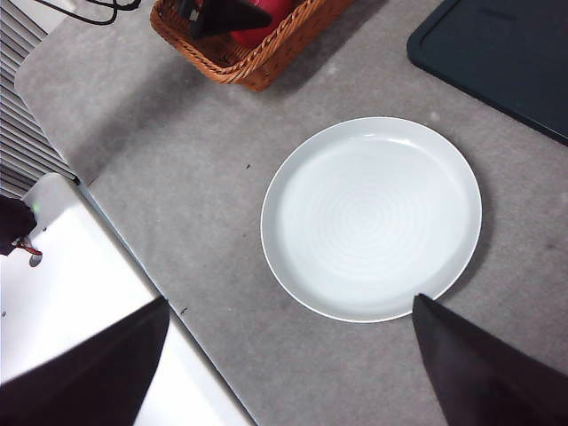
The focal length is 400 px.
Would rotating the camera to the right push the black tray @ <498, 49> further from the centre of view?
No.
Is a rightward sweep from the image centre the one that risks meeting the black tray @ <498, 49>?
Yes.
